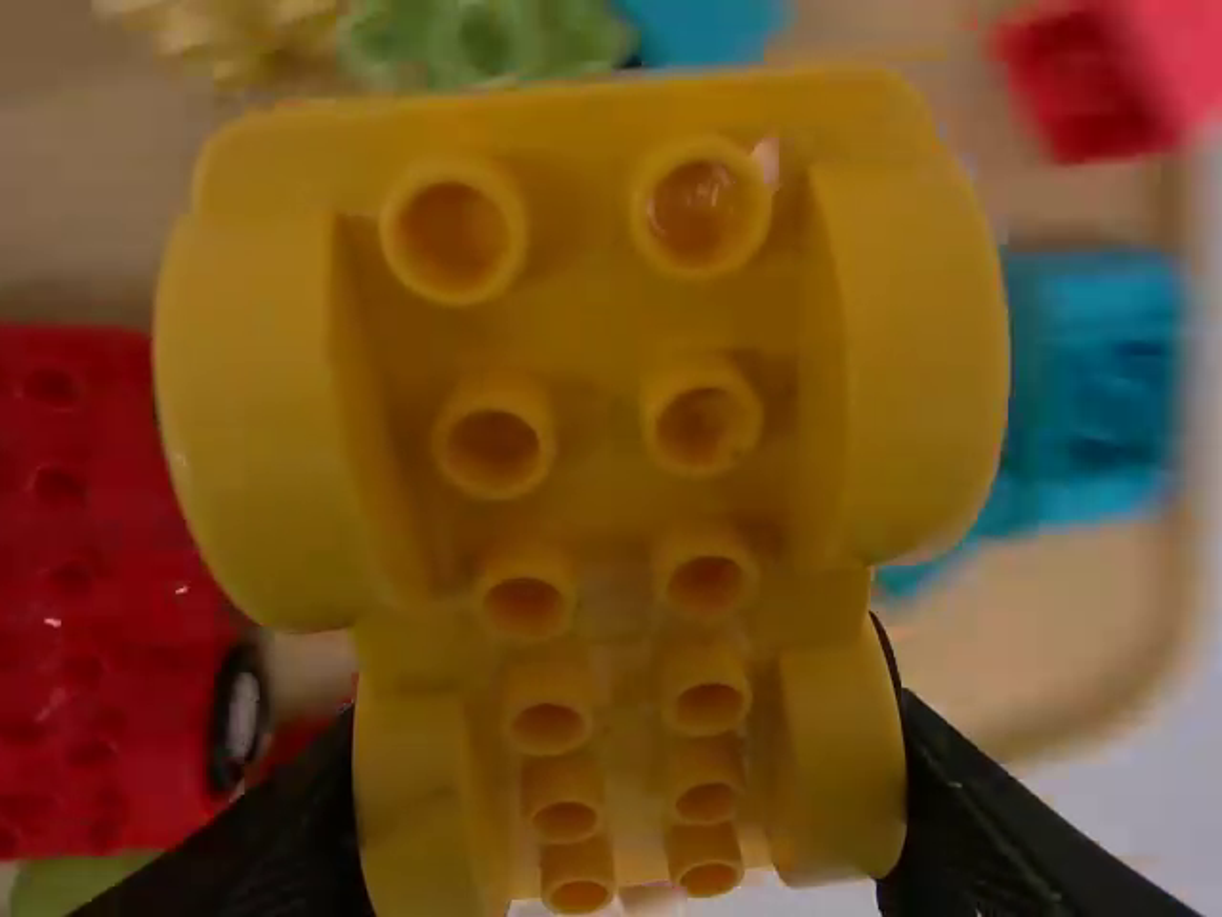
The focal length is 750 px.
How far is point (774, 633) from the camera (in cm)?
7.7
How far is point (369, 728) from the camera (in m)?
0.073
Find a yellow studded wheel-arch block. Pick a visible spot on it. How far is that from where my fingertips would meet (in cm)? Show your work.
Where the fingertips would meet: at (631, 736), depth ≈ 9.5 cm
Yellow studded wheel-arch block: at (583, 285), depth ≈ 6.0 cm
Forward = object depth − fingertip depth = 6.0 − 9.5 = -3.5 cm
Right of the fingertips ≈ -0.4 cm
Down from the fingertips ≈ -4.9 cm
Total distance = √(forward² + right² + down²) = √((-3.5)² + (-0.4)² + (-4.9)²) = 6.0 cm
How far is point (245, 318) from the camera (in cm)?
5.3
